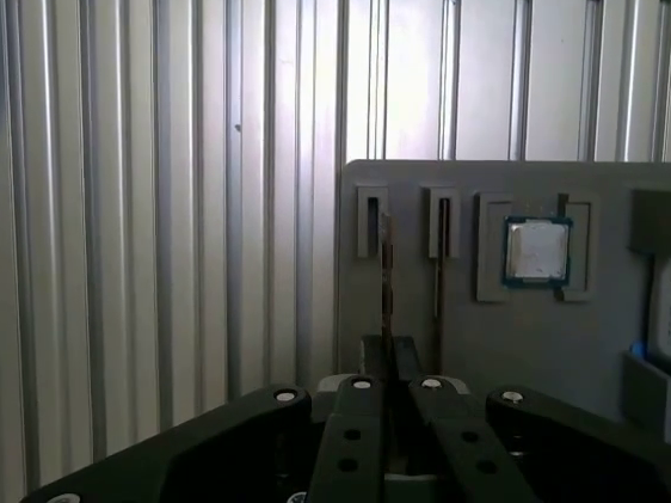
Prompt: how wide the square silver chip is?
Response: 32 mm

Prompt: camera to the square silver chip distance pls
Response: 246 mm

